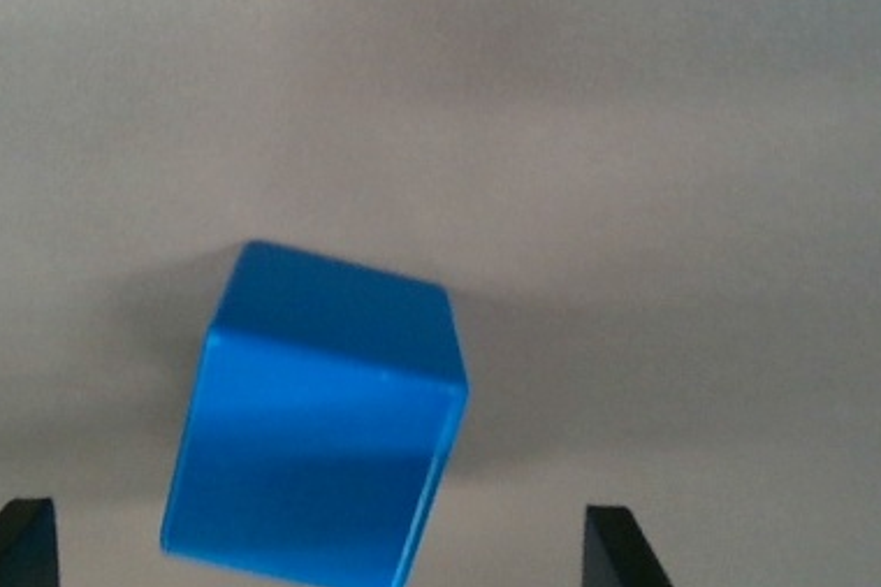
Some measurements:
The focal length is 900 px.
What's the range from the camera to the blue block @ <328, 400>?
6.5 in.
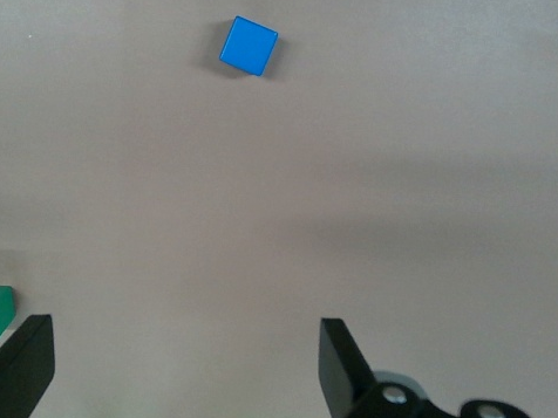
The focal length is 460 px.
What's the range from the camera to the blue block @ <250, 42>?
19.1 in.
